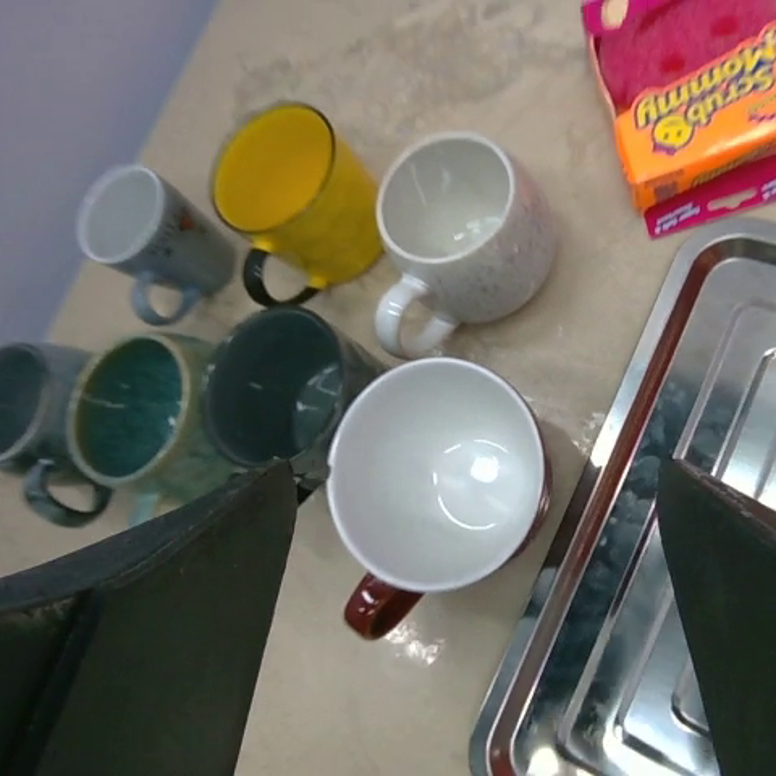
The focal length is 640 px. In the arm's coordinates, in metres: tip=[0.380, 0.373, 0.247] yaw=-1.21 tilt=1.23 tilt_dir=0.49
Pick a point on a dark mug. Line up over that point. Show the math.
Dark mug: pixel (12, 408)
Spot straight below the gripper: (610, 555)
Gap right in the image ~ -0.371 m
Gap up in the image ~ 0.095 m
Image right, in the arm's axes = (cos(yaw), sin(yaw)) = (cos(-1.21), sin(-1.21)) = (0.353, -0.936)
Image up, in the arm's axes = (-sin(yaw), cos(yaw)) = (0.936, 0.353)
Move = gap right * image right + gap up * image up = -0.371 * (0.353, -0.936) + 0.095 * (0.936, 0.353) = (-0.042, 0.381) m
Goal = tip + move = (0.380, 0.373) + (-0.042, 0.381) = (0.338, 0.754) m
Length of the move = sqrt((-0.042)**2 + 0.381**2) = 0.383 m
Lined up to begin with (within 0.02 m)? 0.383 >= 0.02, so no
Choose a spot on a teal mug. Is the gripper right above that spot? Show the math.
Teal mug: pixel (134, 435)
Spot straight below the gripper: (610, 555)
Gap right in the image ~ -0.294 m
Gap up in the image ~ 0.079 m
Image right, in the arm's axes = (cos(yaw), sin(yaw)) = (cos(-1.21), sin(-1.21)) = (0.353, -0.936)
Image up, in the arm's axes = (-sin(yaw), cos(yaw)) = (0.936, 0.353)
Move = gap right * image right + gap up * image up = -0.294 * (0.353, -0.936) + 0.079 * (0.936, 0.353) = (-0.030, 0.303) m
Goal = tip + move = (0.380, 0.373) + (-0.030, 0.303) = (0.350, 0.676) m
Length of the move = sqrt((-0.030)**2 + 0.303**2) = 0.304 m
Lined up (within 0.02 m)? 0.304 >= 0.02, so no
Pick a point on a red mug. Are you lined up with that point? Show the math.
Red mug: pixel (440, 464)
Spot straight below the gripper: (610, 555)
Gap right in the image ~ -0.098 m
Gap up in the image ~ 0.056 m
Image right, in the arm's axes = (cos(yaw), sin(yaw)) = (cos(-1.21), sin(-1.21)) = (0.353, -0.936)
Image up, in the arm's axes = (-sin(yaw), cos(yaw)) = (0.936, 0.353)
Move = gap right * image right + gap up * image up = -0.098 * (0.353, -0.936) + 0.056 * (0.936, 0.353) = (0.018, 0.111) m
Goal = tip + move = (0.380, 0.373) + (0.018, 0.111) = (0.398, 0.484) m
Length of the move = sqrt(0.018**2 + 0.111**2) = 0.112 m
Lined up (within 0.02 m)? 0.112 >= 0.02, so no
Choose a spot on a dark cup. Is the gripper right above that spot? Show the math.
Dark cup: pixel (285, 375)
Spot straight below the gripper: (610, 555)
Gap right in the image ~ -0.183 m
Gap up in the image ~ 0.107 m
Image right, in the arm's axes = (cos(yaw), sin(yaw)) = (cos(-1.21), sin(-1.21)) = (0.353, -0.936)
Image up, in the arm's axes = (-sin(yaw), cos(yaw)) = (0.936, 0.353)
Move = gap right * image right + gap up * image up = -0.183 * (0.353, -0.936) + 0.107 * (0.936, 0.353) = (0.036, 0.209) m
Goal = tip + move = (0.380, 0.373) + (0.036, 0.209) = (0.416, 0.582) m
Length of the move = sqrt(0.036**2 + 0.209**2) = 0.212 m
Lined up (within 0.02 m)? 0.212 >= 0.02, so no
